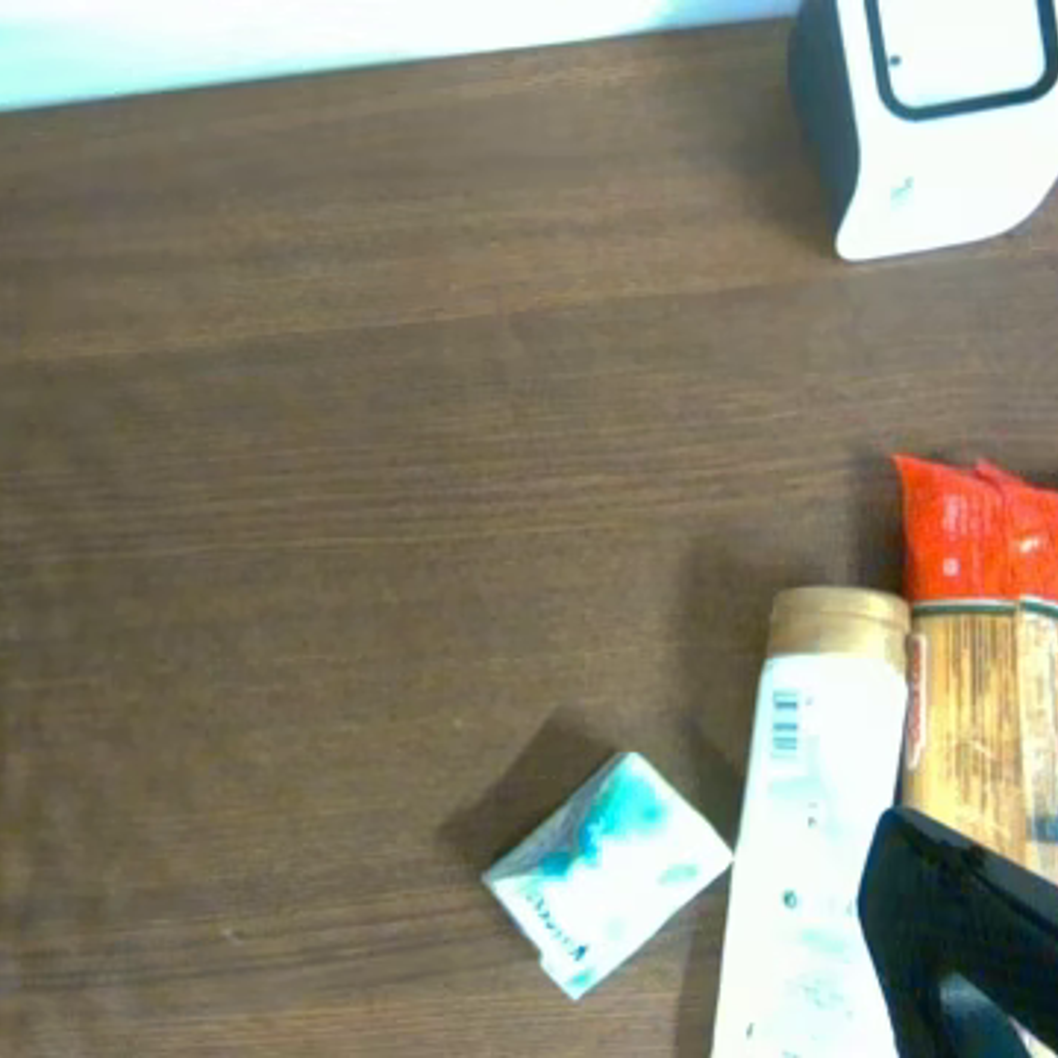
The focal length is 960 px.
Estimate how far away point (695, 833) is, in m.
0.34
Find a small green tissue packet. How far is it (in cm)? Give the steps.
Position in the image: (621, 853)
Opposite edges: (529, 939), (684, 800)
Apparent size = sqrt((684 - 529)**2 + (939 - 800)**2) = 208 px
Physical size ~ 7.4 cm
Depth = focal length * physical size / apparent size = 960 * 7.4 / 208 = 34.2 cm
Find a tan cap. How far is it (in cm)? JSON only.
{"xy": [824, 618], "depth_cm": 34.7}
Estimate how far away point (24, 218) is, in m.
0.47
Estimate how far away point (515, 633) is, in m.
0.40
